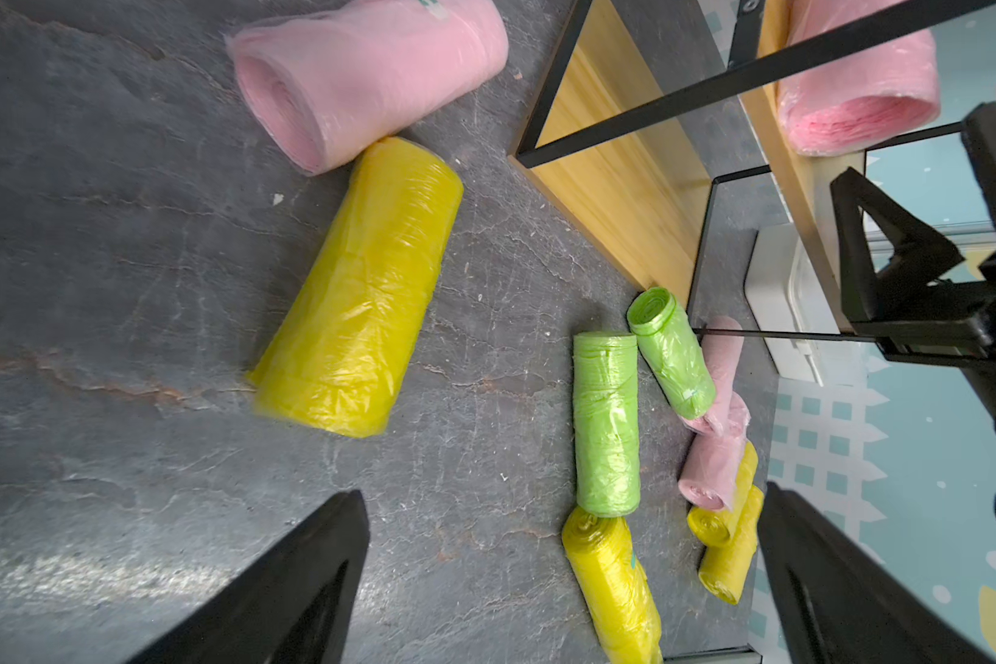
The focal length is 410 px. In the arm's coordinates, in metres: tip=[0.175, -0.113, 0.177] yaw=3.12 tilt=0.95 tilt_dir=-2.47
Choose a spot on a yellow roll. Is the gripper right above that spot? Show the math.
Yellow roll: pixel (327, 376)
Spot straight below the gripper: (353, 427)
Gap right in the picture ~ -0.011 m
Gap up in the picture ~ 0.022 m
Picture right, in the arm's axes = (cos(yaw), sin(yaw)) = (cos(3.12), sin(3.12)) = (-1.000, 0.022)
Picture up, in the arm's axes = (-sin(yaw), cos(yaw)) = (-0.022, -1.000)
Move = gap right * picture right + gap up * picture up = -0.011 * (-1.000, 0.022) + 0.022 * (-0.022, -1.000) = (0.011, -0.022) m
Target = tip + move = (0.175, -0.113) + (0.011, -0.022) = (0.186, -0.135) m
Length of the move = sqrt(0.011**2 + (-0.022)**2) = 0.025 m
Lined up (within 0.02 m)? 0.025 >= 0.02, so no
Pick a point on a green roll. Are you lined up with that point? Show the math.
Green roll: pixel (607, 462)
Spot straight below the gripper: (353, 427)
Gap right in the picture ~ 0.192 m
Gap up in the picture ~ -0.059 m
Picture right, in the arm's axes = (cos(yaw), sin(yaw)) = (cos(3.12), sin(3.12)) = (-1.000, 0.022)
Picture up, in the arm's axes = (-sin(yaw), cos(yaw)) = (-0.022, -1.000)
Move = gap right * picture right + gap up * picture up = 0.192 * (-1.000, 0.022) + (-0.059) * (-0.022, -1.000) = (-0.191, 0.063) m
Target = tip + move = (0.175, -0.113) + (-0.191, 0.063) = (-0.016, -0.050) m
Length of the move = sqrt((-0.191)**2 + 0.063**2) = 0.201 m
Lined up (within 0.02 m)? 0.201 >= 0.02, so no
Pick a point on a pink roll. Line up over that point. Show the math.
Pink roll: pixel (339, 76)
Spot straight below the gripper: (353, 427)
Gap right in the picture ~ -0.013 m
Gap up in the picture ~ 0.142 m
Picture right, in the arm's axes = (cos(yaw), sin(yaw)) = (cos(3.12), sin(3.12)) = (-1.000, 0.022)
Picture up, in the arm's axes = (-sin(yaw), cos(yaw)) = (-0.022, -1.000)
Move = gap right * picture right + gap up * picture up = -0.013 * (-1.000, 0.022) + 0.142 * (-0.022, -1.000) = (0.010, -0.142) m
Target = tip + move = (0.175, -0.113) + (0.010, -0.142) = (0.185, -0.255) m
Length of the move = sqrt(0.010**2 + (-0.142)**2) = 0.142 m
Lined up before moving (within 0.02 m)? 0.142 >= 0.02, so no
